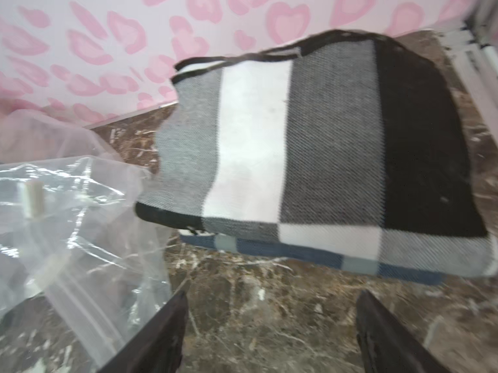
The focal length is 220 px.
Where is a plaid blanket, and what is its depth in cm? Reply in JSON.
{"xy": [310, 143], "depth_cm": 19.4}
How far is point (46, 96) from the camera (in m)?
0.473
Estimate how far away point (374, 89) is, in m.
0.189
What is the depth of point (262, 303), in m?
0.261
